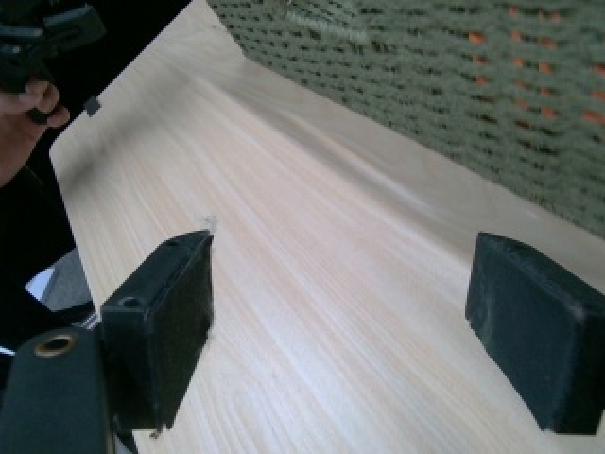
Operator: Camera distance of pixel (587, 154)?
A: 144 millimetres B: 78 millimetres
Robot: A
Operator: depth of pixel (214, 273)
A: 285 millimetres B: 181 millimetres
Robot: A
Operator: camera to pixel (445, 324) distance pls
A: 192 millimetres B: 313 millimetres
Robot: A
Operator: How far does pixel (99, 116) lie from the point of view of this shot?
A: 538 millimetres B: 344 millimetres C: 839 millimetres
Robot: A
